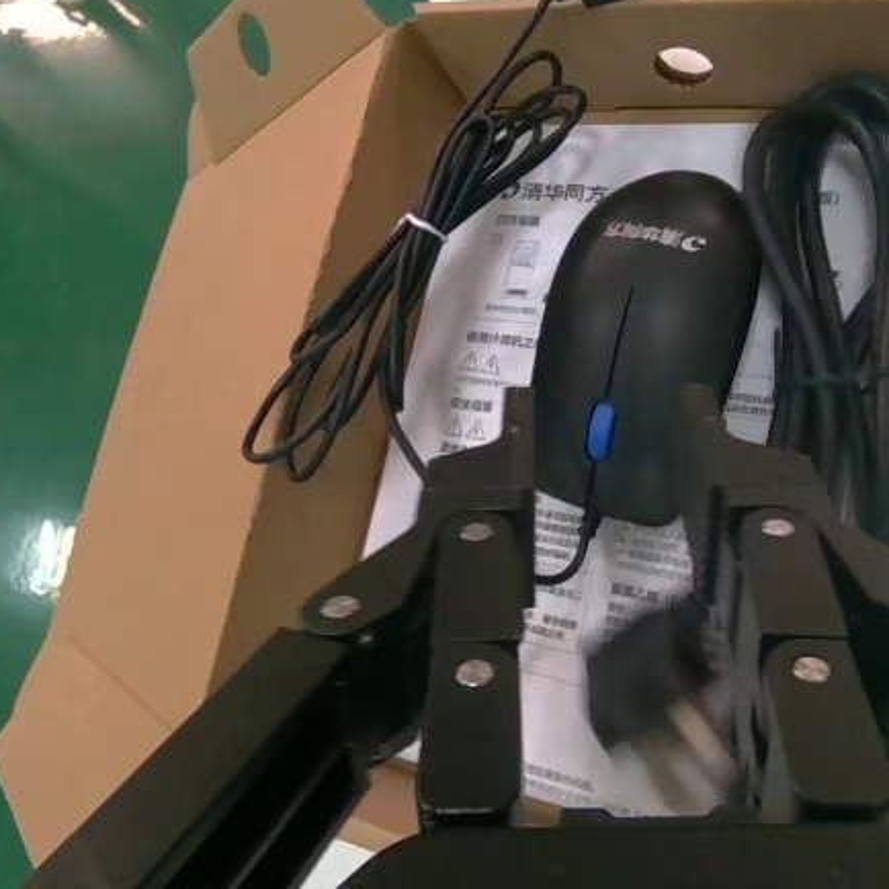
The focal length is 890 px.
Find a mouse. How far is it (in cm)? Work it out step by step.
Position in the image: (646, 324)
Edges: (589, 516), (689, 172)
Apparent size = sqrt((689 - 589)**2 + (516 - 172)**2) = 358 px
Actual size ~ 10.8 cm
Depth = focal length * actual size / apparent size = 890 * 10.8 / 358 = 26.8 cm
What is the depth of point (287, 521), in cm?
29.7
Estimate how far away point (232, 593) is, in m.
0.283
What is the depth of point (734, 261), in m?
0.262
